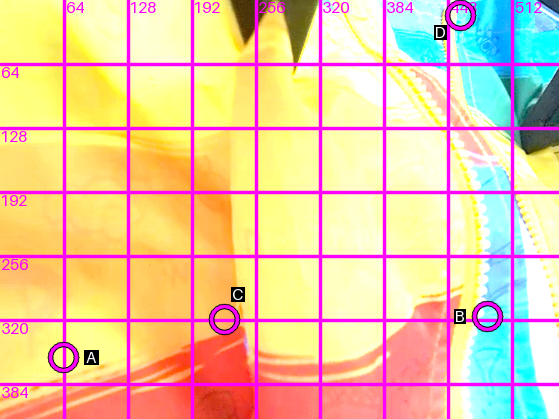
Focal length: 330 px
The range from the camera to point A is 7.2 cm.
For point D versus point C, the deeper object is point D.
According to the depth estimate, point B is 9.2 cm from the camera.
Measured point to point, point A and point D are 28.1 cm apart.
